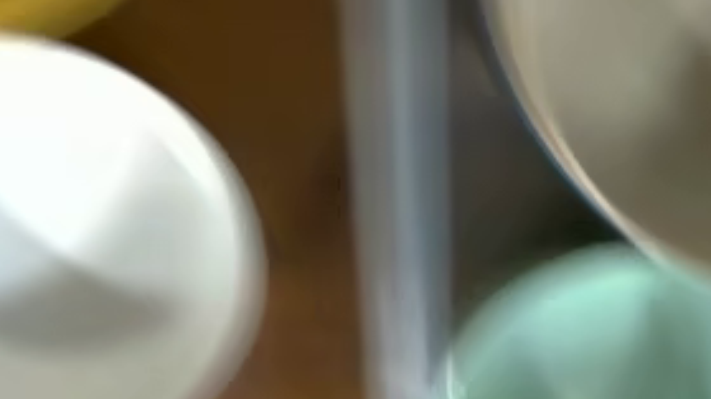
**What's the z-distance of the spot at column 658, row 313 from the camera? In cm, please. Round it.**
29 centimeters

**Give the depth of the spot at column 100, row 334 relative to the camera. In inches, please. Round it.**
11 inches

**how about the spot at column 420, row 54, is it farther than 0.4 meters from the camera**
no

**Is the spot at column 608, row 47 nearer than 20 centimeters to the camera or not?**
no

